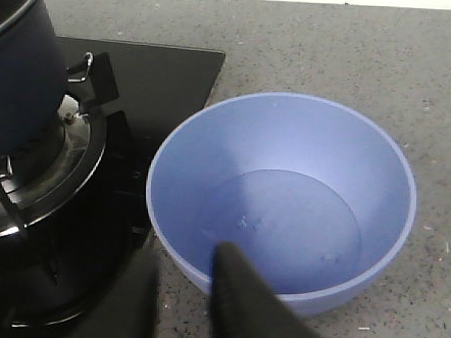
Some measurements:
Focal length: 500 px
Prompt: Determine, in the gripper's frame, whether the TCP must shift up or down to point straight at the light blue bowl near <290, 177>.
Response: down

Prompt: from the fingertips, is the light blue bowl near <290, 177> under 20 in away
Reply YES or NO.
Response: YES

